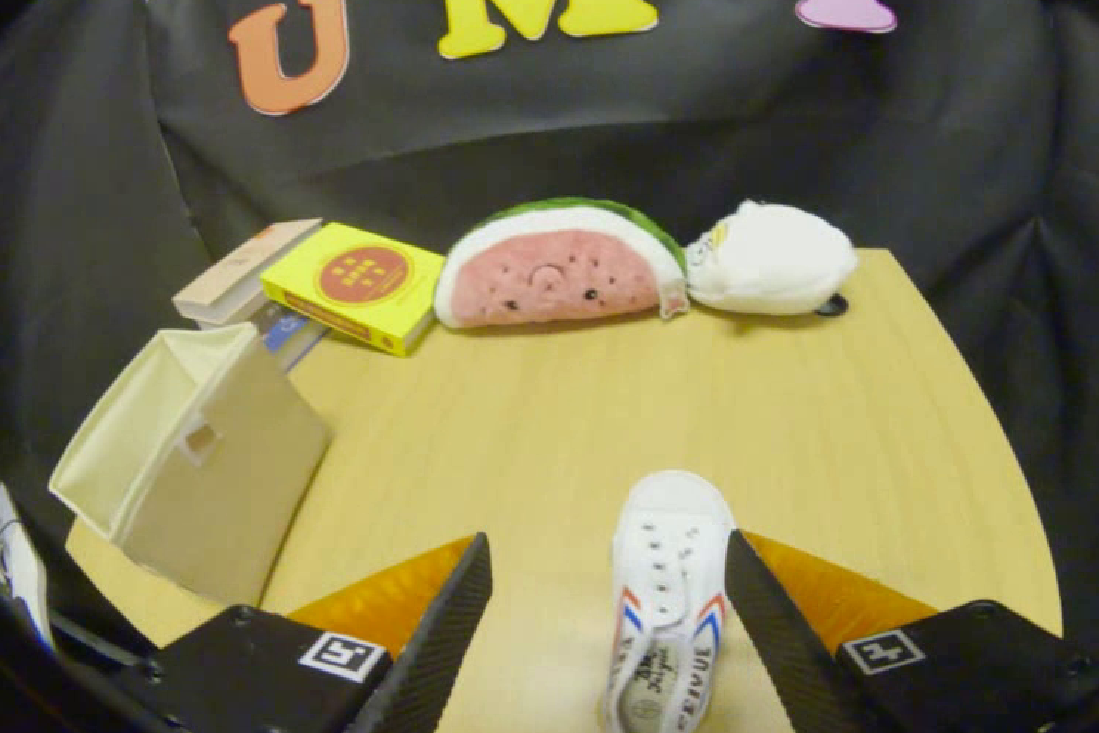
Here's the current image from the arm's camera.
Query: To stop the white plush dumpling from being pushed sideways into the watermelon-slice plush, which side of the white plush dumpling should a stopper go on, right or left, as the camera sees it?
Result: Left
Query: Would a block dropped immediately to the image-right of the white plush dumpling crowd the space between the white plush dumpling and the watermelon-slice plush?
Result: No
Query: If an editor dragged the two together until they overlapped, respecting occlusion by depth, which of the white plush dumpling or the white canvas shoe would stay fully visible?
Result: The white canvas shoe
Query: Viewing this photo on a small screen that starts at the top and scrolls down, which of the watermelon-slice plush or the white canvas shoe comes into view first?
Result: The watermelon-slice plush
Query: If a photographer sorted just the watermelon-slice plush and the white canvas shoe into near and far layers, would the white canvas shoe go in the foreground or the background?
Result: The foreground
